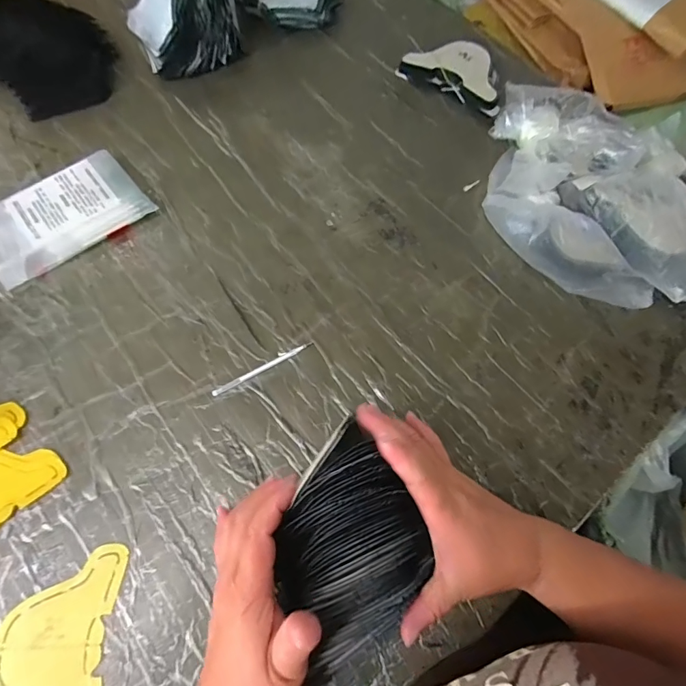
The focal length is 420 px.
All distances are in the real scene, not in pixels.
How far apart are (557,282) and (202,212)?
0.418 m

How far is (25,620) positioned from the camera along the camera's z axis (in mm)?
340

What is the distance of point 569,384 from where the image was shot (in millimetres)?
429

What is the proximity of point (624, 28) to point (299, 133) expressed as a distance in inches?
18.82

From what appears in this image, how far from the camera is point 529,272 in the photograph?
478 millimetres

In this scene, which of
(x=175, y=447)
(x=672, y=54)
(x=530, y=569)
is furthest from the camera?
(x=672, y=54)

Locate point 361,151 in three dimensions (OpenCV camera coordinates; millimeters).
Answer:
(24, -246, 538)

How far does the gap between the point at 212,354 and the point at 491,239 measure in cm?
34.1

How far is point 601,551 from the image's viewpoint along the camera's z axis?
318 millimetres

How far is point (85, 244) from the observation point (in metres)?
0.464

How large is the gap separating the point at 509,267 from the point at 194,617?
1.511ft

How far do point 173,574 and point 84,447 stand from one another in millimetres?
144

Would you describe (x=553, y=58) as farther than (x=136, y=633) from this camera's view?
Yes

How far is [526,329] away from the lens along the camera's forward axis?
0.454m

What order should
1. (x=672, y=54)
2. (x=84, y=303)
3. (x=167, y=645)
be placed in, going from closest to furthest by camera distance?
(x=167, y=645), (x=84, y=303), (x=672, y=54)

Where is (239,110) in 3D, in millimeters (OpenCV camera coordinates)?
(-137, -308, 558)

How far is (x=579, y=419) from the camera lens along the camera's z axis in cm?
41.5

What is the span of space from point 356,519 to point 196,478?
174mm

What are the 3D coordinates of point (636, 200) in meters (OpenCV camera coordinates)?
(0.296, -0.143, 0.423)

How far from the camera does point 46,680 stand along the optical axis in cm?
32.4

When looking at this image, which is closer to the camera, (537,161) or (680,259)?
(680,259)

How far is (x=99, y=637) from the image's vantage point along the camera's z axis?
337 mm

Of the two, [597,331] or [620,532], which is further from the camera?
[620,532]
